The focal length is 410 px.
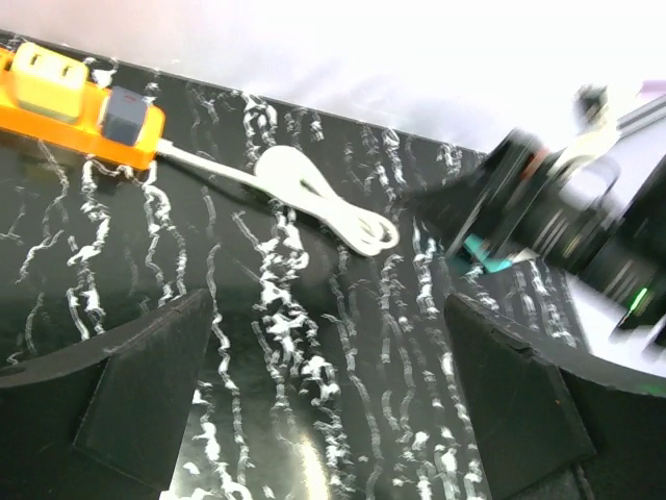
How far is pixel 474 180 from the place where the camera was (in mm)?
323

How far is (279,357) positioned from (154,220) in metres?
0.169

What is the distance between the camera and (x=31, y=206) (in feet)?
1.018

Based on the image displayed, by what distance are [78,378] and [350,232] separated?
1.300ft

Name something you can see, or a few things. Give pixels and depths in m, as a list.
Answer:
- orange plastic power strip [90, 126]: 0.325 m
- cream square plug [47, 74]: 0.274 m

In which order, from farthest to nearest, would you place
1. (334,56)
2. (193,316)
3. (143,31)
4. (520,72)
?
(520,72) > (334,56) > (143,31) > (193,316)

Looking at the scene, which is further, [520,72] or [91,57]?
[520,72]

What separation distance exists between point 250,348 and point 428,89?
1.320ft

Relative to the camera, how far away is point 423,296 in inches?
20.56

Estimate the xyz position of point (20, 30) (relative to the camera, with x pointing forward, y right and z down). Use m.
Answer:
(0.349, -0.272, -0.193)

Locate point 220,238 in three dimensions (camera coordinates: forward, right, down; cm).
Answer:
(39.1, -11.0, -1.5)

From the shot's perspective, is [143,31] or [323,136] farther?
[323,136]

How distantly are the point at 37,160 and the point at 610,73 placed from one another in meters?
0.709

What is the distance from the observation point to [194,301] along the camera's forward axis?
0.430 feet

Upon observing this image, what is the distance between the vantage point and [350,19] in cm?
40.5

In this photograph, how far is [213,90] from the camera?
44.7 centimetres

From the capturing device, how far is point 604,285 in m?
0.293

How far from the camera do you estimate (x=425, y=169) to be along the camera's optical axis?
62.3 centimetres
